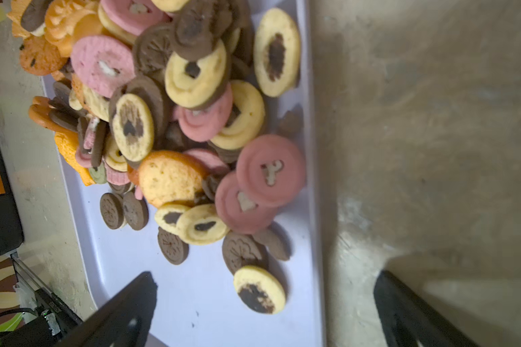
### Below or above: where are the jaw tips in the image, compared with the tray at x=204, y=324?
above

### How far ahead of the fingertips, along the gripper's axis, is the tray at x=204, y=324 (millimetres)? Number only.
35

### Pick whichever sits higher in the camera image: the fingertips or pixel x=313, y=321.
the fingertips

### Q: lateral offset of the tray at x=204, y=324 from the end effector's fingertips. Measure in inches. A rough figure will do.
left by 2

